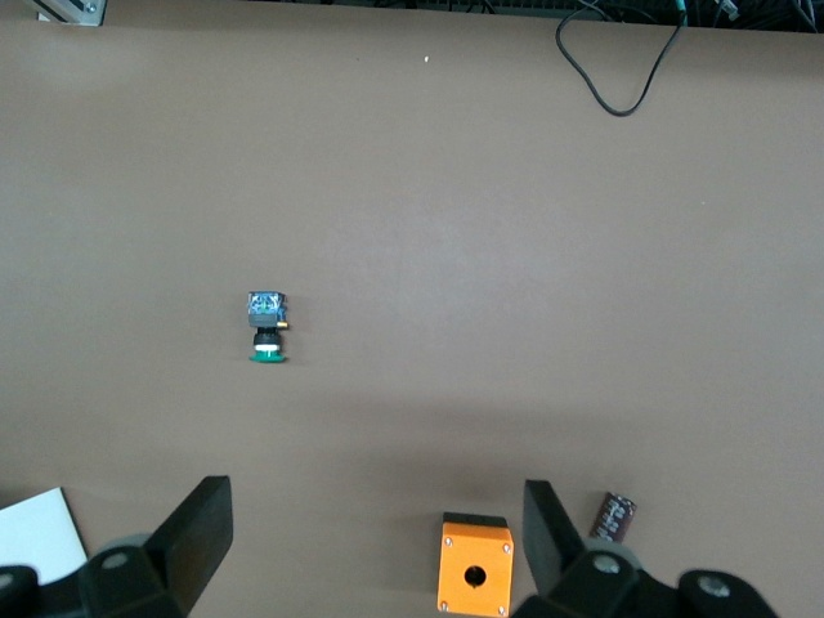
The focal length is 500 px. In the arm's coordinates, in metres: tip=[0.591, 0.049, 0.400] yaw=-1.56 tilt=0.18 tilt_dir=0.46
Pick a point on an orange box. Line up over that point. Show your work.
Orange box: pixel (477, 541)
Spot straight below the gripper: (431, 380)
Error right in the image ≈ 0.046 m
Error up in the image ≈ -0.159 m
Image right, in the arm's axes = (cos(yaw), sin(yaw)) = (cos(-1.56), sin(-1.56)) = (0.011, -1.000)
Image up, in the arm's axes = (-sin(yaw), cos(yaw)) = (1.000, 0.011)
Move = error right * image right + error up * image up = 0.046 * (0.011, -1.000) + (-0.159) * (1.000, 0.011) = (-0.158, -0.048) m
Target = tip + move = (0.591, 0.049) + (-0.158, -0.048) = (0.433, 0.001) m
Length of the move = sqrt((-0.158)^2 + (-0.048)^2) = 0.165 m
Lined up already (within 0.02 m)? 0.165 >= 0.02, so no
